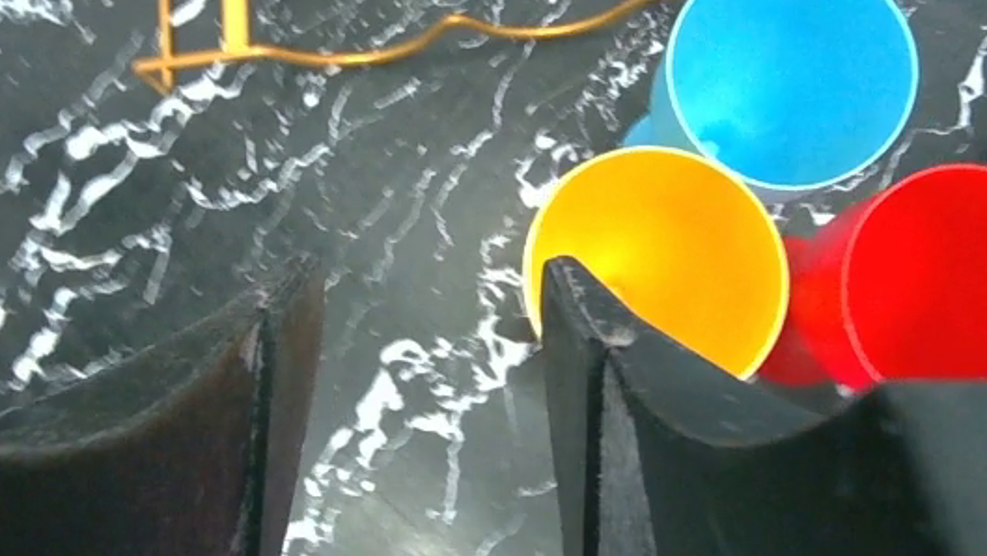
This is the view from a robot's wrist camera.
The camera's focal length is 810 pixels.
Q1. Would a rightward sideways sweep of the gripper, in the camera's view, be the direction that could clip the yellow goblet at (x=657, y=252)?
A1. yes

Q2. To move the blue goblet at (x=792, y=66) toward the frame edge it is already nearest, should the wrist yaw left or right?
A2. left

